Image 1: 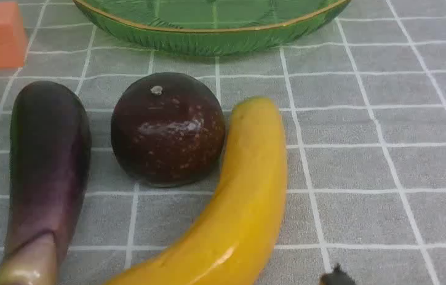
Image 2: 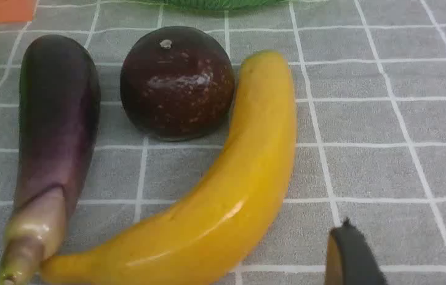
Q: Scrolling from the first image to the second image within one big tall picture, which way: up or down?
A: down
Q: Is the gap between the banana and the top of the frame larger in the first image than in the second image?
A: yes
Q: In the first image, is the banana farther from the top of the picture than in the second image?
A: yes
